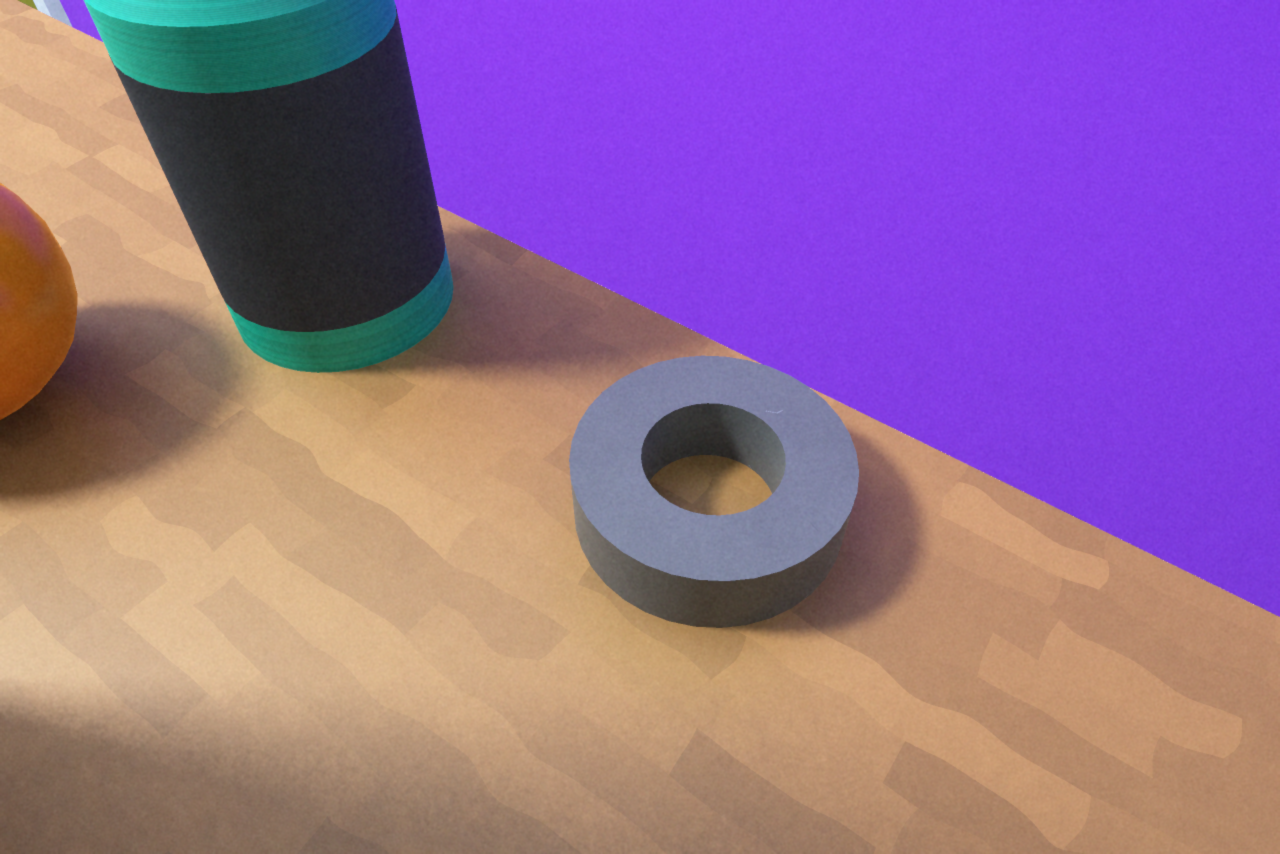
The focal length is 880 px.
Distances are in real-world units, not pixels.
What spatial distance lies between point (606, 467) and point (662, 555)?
2.6cm

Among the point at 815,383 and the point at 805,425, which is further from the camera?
the point at 815,383

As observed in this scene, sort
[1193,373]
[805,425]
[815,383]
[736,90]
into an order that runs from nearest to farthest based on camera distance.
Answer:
[805,425] → [1193,373] → [736,90] → [815,383]

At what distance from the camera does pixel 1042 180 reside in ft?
1.444

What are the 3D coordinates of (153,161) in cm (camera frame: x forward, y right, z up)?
(30.8, -17.0, 9.3)

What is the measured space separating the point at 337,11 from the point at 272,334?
8.7 centimetres

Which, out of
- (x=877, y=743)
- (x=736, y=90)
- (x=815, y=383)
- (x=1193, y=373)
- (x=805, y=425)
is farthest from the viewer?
(x=815, y=383)

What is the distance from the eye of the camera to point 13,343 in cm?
20.3

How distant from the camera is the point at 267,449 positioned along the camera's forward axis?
222mm

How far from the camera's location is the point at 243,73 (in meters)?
0.177

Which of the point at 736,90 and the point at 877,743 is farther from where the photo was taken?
the point at 736,90

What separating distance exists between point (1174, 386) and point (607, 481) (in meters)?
0.400

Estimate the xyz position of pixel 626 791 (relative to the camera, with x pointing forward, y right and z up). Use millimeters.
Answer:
(166, -3, -69)

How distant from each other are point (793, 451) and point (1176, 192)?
1.047 feet

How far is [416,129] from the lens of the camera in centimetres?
21.9

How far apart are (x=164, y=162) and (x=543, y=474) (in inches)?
4.41

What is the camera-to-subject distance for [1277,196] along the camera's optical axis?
1.253ft

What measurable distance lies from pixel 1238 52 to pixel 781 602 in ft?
1.092

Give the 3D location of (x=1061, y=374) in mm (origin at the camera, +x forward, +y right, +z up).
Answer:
(503, 240, 30)

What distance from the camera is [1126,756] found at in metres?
0.170

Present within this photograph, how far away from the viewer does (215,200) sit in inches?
7.88

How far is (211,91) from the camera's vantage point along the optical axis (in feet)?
0.587
